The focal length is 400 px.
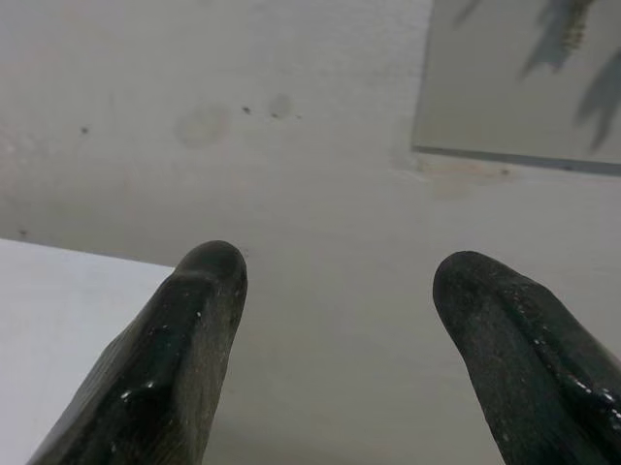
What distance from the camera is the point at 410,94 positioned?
0.388 metres

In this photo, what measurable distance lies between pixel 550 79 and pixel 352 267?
28.2cm

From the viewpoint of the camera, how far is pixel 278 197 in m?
0.480

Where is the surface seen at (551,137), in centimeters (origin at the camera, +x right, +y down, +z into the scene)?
(22.3, -8.7, 36.4)

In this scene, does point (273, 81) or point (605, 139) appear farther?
point (273, 81)

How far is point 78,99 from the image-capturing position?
0.509 meters

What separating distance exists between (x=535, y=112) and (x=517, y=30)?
74mm

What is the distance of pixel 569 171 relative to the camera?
1.224 feet

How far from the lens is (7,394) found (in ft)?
0.915

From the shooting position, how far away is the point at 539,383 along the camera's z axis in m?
0.063

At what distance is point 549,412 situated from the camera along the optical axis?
2.39 inches

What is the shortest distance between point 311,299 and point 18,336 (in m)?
0.318

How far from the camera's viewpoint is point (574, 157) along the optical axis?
365 mm

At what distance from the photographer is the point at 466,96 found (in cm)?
37.2

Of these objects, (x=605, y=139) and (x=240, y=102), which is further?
(x=240, y=102)

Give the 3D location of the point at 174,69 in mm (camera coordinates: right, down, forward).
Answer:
(-162, -186, 453)

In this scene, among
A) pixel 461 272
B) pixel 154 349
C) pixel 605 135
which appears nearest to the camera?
pixel 154 349

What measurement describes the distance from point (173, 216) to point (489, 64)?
0.422 metres

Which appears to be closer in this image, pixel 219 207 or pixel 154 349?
pixel 154 349

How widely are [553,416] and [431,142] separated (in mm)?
370

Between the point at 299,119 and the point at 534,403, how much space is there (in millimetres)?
402

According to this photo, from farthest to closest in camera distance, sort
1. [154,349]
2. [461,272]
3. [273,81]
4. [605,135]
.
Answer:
[273,81]
[605,135]
[461,272]
[154,349]

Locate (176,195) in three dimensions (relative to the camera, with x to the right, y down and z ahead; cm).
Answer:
(-18.4, -4.6, 52.5)
